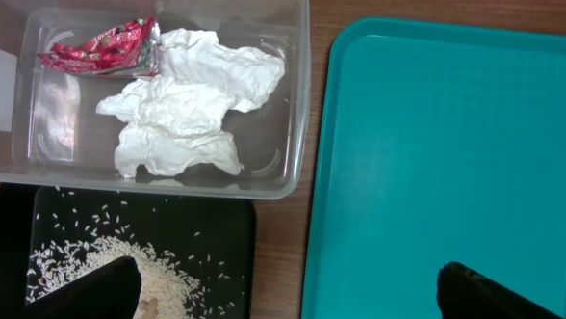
estimated depth of the crumpled napkins at [189, 100]	0.309m
the surface at [516, 297] z-depth	0.068m
the surface at [55, 306] z-depth	0.063m
the teal tray at [444, 153] depth	0.345m
